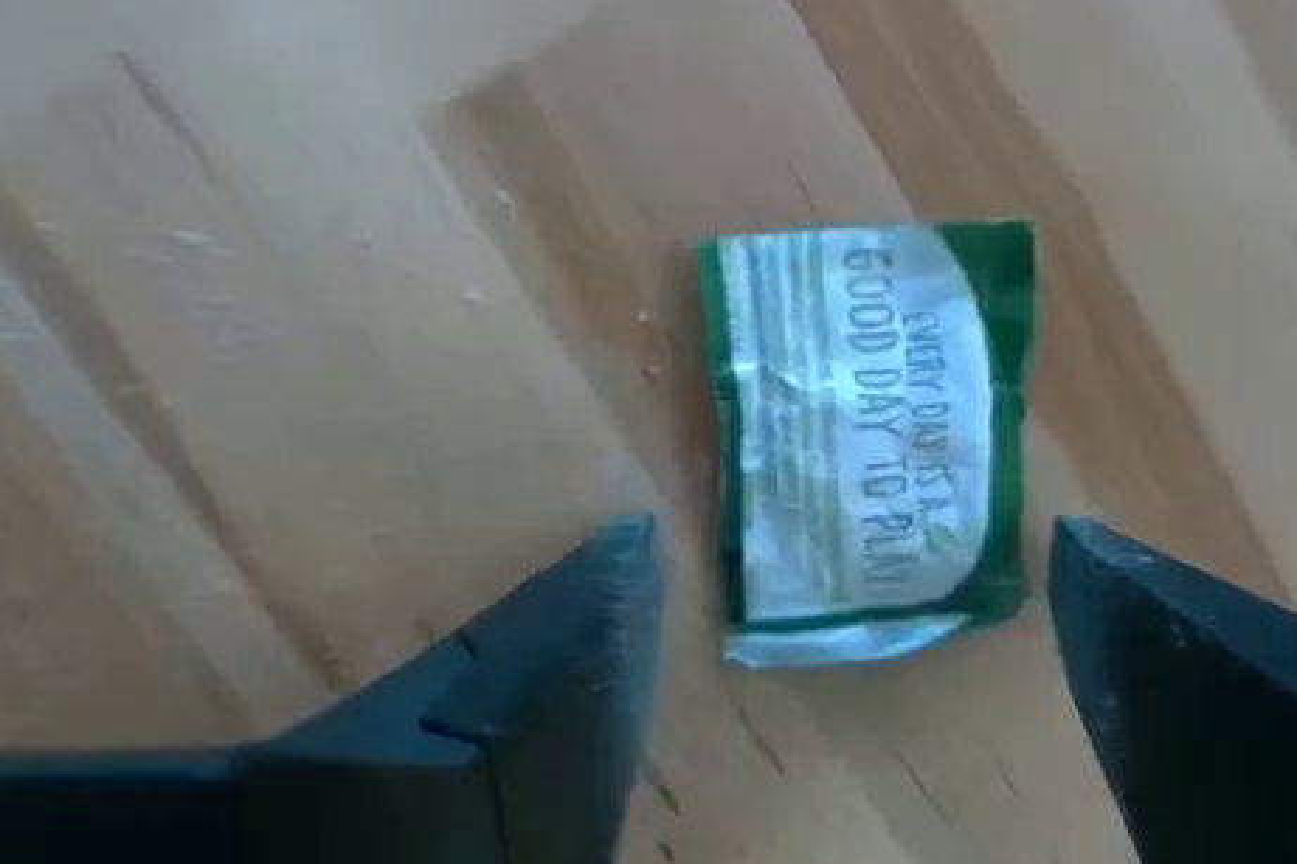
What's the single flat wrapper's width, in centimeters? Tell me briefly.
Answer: roughly 3.6 cm
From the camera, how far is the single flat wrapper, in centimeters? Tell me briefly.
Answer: The camera is 10.9 cm from the single flat wrapper.
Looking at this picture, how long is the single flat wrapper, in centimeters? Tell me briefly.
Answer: Around 5.2 cm, longest side.
